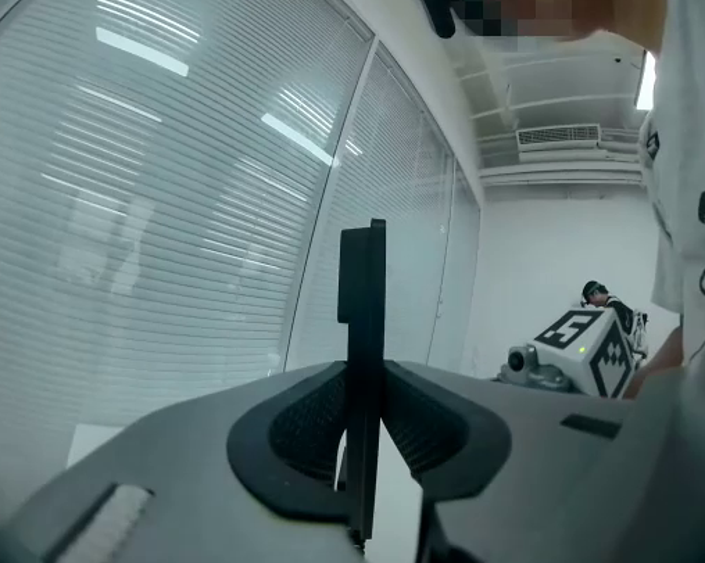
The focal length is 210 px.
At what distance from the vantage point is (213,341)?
458 mm

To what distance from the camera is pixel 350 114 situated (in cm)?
62.2

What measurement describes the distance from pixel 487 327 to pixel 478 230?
1098 mm

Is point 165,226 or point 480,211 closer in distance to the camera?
point 165,226

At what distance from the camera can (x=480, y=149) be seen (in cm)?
207.2

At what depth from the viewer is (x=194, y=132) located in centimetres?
33.6

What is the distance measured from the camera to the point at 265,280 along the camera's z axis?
54.0cm

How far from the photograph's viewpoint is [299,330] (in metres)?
0.593

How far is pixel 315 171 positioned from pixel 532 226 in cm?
262.5

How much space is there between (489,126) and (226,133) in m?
2.856

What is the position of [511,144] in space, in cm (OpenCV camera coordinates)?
(191.8, -160.7, 182.2)

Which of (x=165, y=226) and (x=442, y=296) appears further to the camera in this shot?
(x=442, y=296)

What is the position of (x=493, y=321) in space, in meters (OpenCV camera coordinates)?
(1.535, 0.462, 2.034)

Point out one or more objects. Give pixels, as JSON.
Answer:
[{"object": "handset", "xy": [360, 366]}]

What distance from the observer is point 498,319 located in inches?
79.12

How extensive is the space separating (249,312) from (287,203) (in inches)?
12.38

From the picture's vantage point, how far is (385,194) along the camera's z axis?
2.769 feet

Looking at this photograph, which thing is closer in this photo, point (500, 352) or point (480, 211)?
point (500, 352)
